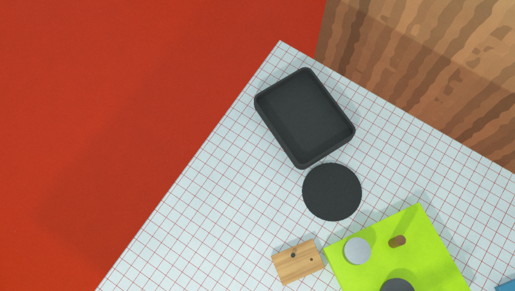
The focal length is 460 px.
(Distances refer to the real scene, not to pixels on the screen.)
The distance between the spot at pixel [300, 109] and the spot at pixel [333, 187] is 13.8 cm.
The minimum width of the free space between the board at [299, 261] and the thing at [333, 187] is 3.4 cm.
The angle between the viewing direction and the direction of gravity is 18°.
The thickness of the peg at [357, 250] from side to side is 3.7 cm.
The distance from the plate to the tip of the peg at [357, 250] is 1.9 cm.
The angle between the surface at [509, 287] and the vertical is 89°.
